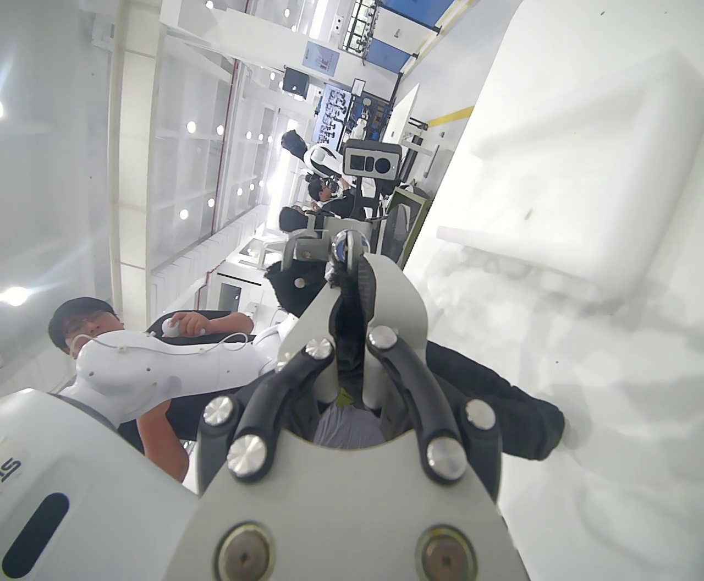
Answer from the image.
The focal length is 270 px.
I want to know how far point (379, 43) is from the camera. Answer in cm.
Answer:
roughly 422.1 centimeters
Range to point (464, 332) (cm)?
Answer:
roughly 35.5 centimeters
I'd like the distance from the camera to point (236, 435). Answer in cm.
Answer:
roughly 6.4 centimeters
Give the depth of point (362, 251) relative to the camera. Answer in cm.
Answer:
roughly 12.8 centimeters
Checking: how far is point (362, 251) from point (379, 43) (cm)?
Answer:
roughly 568.8 centimeters
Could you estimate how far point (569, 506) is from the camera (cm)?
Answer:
roughly 17.5 centimeters
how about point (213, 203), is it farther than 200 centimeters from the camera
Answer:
yes
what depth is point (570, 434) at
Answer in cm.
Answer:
roughly 19.4 centimeters
